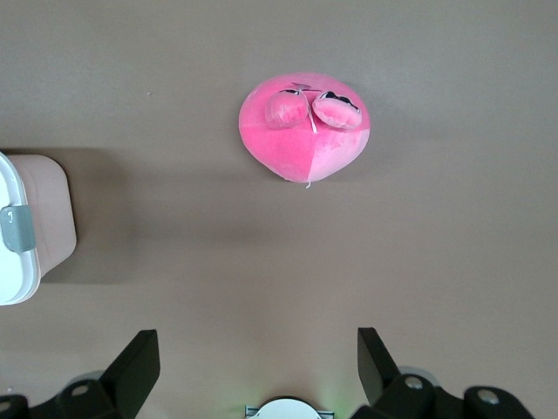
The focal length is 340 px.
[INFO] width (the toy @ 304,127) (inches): 6.3
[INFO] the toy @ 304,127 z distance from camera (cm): 40.5
